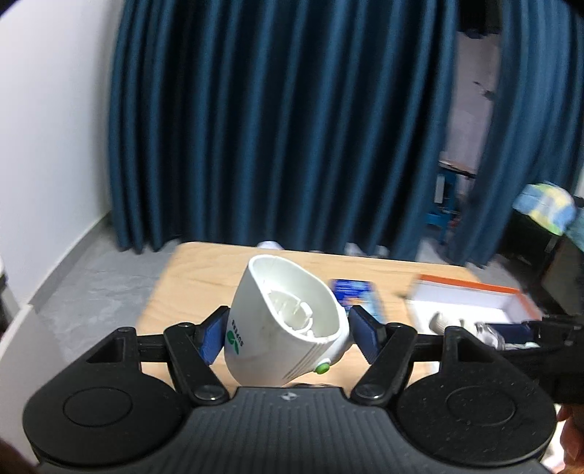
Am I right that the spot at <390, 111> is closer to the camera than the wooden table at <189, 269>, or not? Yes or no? no
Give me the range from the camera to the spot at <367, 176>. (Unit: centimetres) Judging by eye, the spot at <367, 176> is 95.8 centimetres from the camera.
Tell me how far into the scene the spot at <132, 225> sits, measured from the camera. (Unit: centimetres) Along the camera's viewing axis, the spot at <132, 225> is 94.1 centimetres out.
